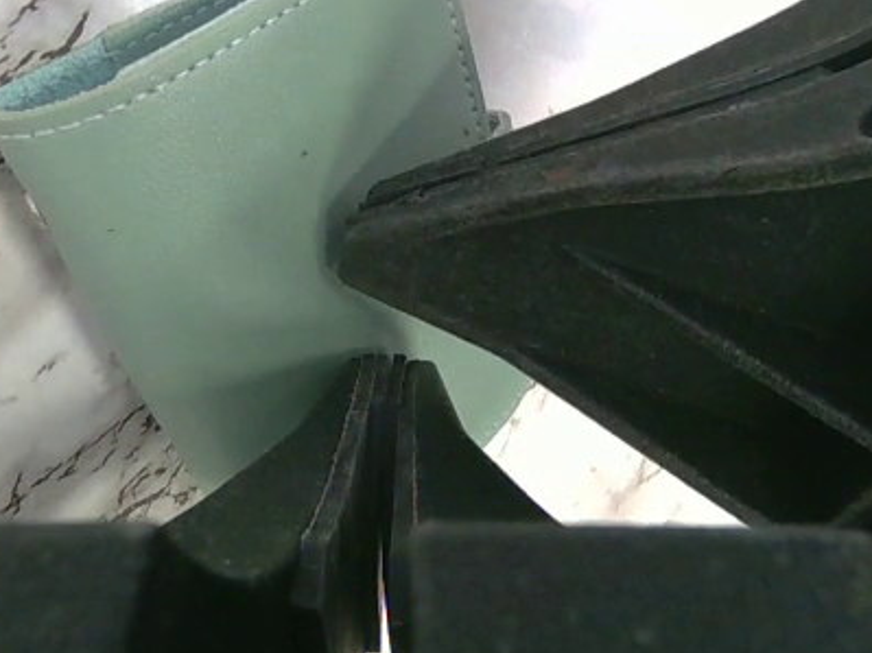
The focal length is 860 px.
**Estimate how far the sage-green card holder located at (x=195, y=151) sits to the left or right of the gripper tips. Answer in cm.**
Left 2.4 centimeters.

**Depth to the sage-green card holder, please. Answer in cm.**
11.3 centimeters.

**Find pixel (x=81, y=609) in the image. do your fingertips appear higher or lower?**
Higher.

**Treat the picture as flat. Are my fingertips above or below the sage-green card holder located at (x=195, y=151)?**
Below.

